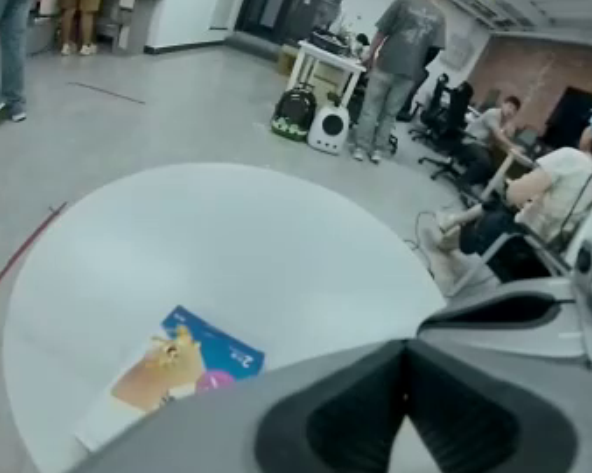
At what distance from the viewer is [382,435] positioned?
8.3cm

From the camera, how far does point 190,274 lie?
292 mm

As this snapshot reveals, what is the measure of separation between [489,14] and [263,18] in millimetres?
4307

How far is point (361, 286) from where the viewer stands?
35.3cm

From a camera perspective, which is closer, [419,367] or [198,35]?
[419,367]

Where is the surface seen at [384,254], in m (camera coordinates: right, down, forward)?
(0.139, 0.031, 0.407)

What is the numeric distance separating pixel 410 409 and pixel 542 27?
17.090ft

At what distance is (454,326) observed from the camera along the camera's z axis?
13.3cm

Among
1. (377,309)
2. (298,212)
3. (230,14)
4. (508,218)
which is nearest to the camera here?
(377,309)

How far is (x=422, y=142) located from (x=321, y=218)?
4.00m

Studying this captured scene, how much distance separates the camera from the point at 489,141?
2.41 meters

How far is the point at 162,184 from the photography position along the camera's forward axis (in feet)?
1.18

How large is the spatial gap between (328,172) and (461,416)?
2105 millimetres

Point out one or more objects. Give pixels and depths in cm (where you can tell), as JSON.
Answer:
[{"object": "round white table", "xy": [260, 247], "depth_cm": 35.1}, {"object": "flat blue-and-white printed box", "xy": [176, 372]}]

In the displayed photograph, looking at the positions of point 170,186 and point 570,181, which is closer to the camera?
point 170,186

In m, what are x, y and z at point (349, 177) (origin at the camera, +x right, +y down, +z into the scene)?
(0.427, -0.487, 2.130)

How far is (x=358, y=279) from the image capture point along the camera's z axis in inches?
14.16

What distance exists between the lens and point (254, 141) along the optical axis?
2091 millimetres
